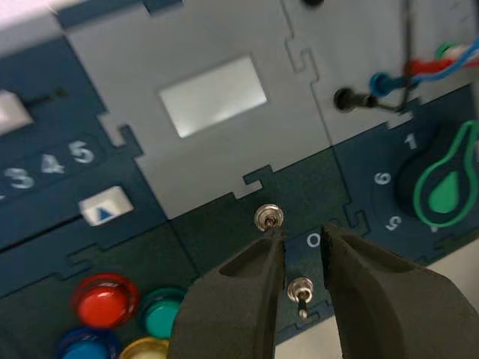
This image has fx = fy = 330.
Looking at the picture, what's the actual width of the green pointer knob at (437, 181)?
~4.4 centimetres.
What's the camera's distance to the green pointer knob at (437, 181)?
~18.5 centimetres.
